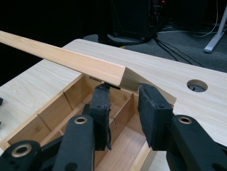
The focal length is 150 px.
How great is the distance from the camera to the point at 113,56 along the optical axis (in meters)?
0.563

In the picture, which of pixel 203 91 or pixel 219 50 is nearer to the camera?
pixel 203 91

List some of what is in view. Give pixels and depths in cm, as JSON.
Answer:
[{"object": "open box", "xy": [49, 117], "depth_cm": 33.4}]

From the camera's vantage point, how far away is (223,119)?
32.5cm

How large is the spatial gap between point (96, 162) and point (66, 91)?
162mm

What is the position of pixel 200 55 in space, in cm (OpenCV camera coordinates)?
(82.2, -28.6, 146.5)

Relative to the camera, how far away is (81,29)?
5.513 ft

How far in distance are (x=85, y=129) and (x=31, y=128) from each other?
29.1cm

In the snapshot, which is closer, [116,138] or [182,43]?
[116,138]

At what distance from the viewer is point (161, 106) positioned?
0.074m

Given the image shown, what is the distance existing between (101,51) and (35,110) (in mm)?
319

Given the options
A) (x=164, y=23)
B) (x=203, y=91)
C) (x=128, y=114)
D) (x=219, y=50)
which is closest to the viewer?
(x=128, y=114)

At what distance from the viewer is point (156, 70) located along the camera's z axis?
18.59 inches

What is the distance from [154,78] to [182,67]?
3.78 inches

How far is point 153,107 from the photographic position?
0.074m

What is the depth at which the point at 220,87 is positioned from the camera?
15.30 inches

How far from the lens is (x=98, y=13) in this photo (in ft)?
5.042

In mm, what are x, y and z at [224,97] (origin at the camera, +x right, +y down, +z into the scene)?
(262, 29, 365)
